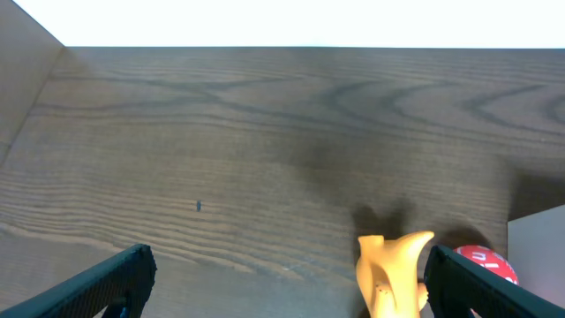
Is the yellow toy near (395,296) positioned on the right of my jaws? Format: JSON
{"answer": true}
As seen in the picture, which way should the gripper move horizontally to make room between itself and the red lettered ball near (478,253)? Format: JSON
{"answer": "left"}
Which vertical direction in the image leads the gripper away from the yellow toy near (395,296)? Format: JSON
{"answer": "up"}
